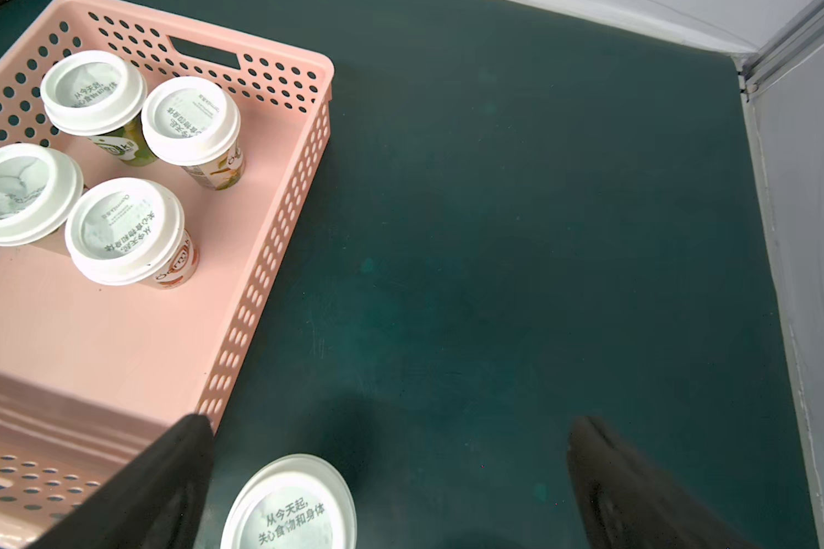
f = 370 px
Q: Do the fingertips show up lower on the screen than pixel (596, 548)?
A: no
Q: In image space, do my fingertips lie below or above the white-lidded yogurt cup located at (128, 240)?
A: below
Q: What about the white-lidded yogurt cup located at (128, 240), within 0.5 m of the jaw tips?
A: yes
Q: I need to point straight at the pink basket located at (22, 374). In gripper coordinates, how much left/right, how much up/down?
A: left 0.280 m / down 0.134 m
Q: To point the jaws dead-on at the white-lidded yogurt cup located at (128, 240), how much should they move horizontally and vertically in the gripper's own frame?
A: left 0.179 m / down 0.035 m
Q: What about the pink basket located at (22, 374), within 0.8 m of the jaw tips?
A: yes
